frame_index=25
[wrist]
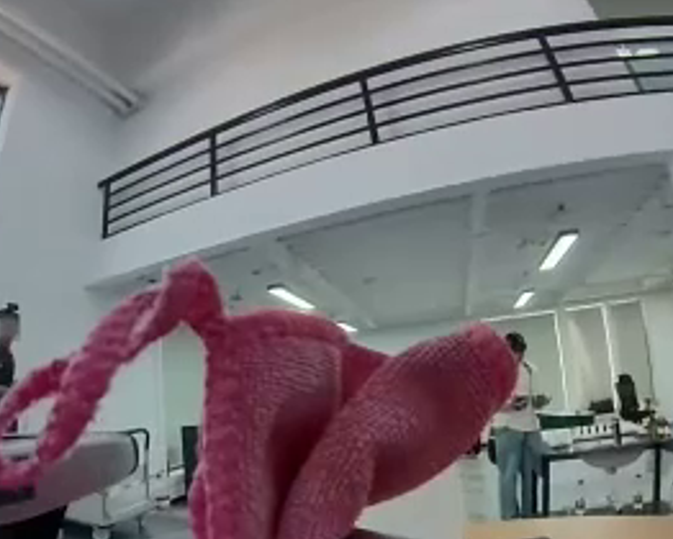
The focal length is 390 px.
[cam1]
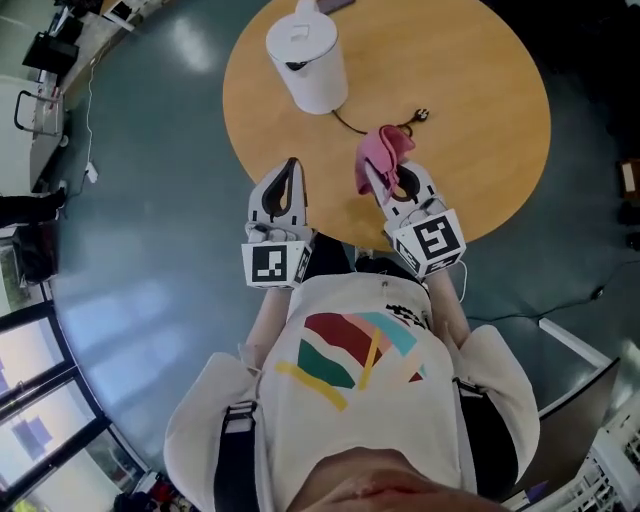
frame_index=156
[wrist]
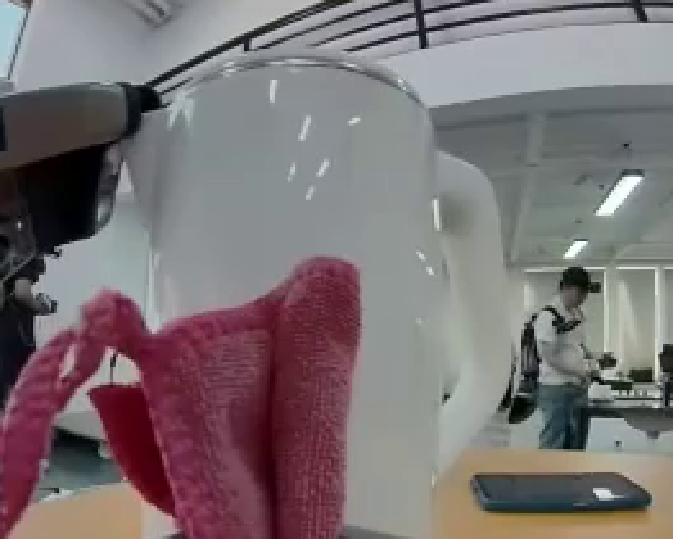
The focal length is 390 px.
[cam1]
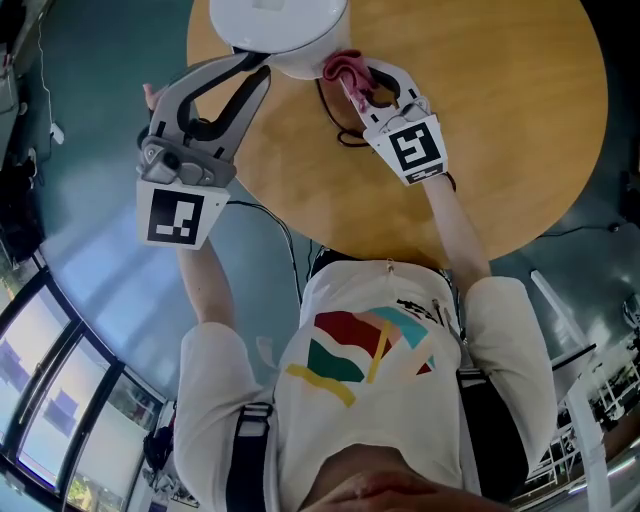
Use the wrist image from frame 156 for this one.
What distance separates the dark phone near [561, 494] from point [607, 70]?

~2.97 metres

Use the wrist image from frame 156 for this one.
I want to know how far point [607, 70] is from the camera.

~2.30 metres

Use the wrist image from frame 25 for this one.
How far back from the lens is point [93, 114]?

~4.43 metres

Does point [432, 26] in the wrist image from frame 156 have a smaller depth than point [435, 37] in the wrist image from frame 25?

Yes

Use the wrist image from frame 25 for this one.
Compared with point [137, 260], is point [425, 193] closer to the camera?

Yes

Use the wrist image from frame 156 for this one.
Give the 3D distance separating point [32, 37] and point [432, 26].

~3.92 metres

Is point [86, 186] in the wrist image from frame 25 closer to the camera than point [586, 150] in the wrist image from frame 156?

No

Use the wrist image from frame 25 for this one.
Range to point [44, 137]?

~3.72 metres

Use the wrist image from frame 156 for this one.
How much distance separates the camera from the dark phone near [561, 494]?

~0.34 metres

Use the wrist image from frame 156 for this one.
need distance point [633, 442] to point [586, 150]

~2.51 metres

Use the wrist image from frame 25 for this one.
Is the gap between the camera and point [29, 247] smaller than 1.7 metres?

No

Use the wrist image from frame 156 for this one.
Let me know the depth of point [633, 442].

~2.15 metres

